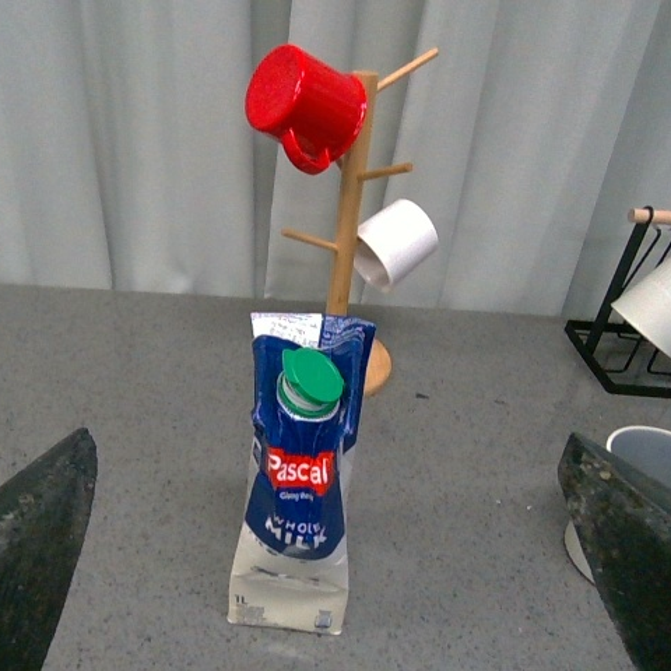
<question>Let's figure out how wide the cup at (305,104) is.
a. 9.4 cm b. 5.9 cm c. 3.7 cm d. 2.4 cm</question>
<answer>a.</answer>
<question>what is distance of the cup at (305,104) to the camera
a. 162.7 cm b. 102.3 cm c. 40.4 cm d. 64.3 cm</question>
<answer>c.</answer>
